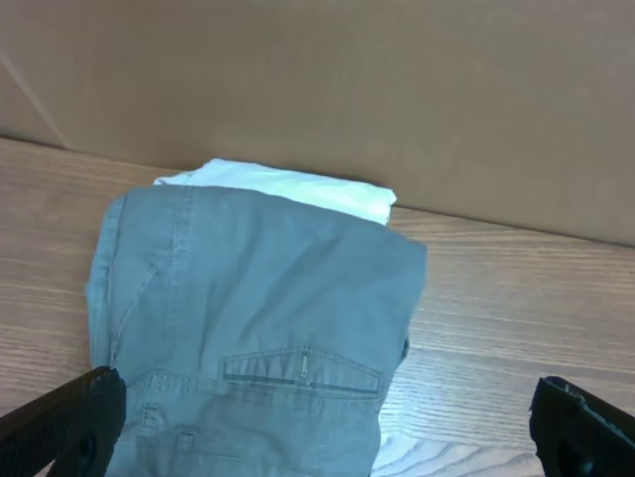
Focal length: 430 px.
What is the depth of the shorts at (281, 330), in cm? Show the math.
Actual size ≈ 25.8 cm
Opposite edges: (89, 330), (408, 330)
Size in pixels = 408 - 89 = 319 px
Distance = focal length · actual size / size in pixels = 430 · 25.8 / 319 = 34.8 cm
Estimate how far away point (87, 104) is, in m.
0.40
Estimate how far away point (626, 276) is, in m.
0.54
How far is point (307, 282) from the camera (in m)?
0.35
